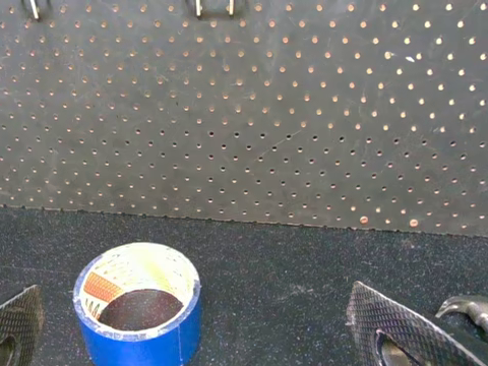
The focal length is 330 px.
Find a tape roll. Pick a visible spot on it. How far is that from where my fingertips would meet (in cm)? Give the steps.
Where the fingertips would meet: at (196, 288), depth ~ 9.9 cm
Tape roll: at (137, 267), depth ~ 28.3 cm
Ahead = object depth - fingertip depth = 28.3 - 9.9 = 18.4 cm
Right of the fingertips ~ -4.9 cm
Down from the fingertips ~ 3.9 cm
Total distance = sqrt(ahead**2 + right**2 + down**2) = sqrt(18.4**2 + (-4.9)**2 + 3.9**2) = 19.4 cm
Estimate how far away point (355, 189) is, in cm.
34.2
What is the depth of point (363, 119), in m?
0.31
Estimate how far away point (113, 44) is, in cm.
31.1
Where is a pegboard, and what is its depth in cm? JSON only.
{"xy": [311, 112], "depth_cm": 31.4}
